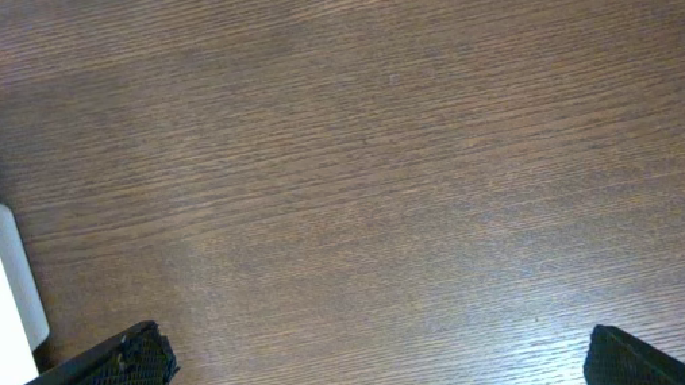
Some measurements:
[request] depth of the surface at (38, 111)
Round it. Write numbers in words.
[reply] twenty-eight centimetres
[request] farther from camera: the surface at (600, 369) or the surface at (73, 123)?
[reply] the surface at (73, 123)
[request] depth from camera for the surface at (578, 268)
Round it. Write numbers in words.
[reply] twenty-four centimetres
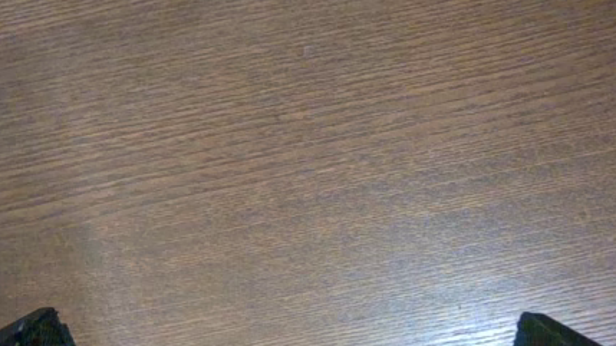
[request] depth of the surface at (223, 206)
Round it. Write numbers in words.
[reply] twenty-six centimetres
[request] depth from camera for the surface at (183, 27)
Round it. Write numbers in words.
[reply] twenty-five centimetres
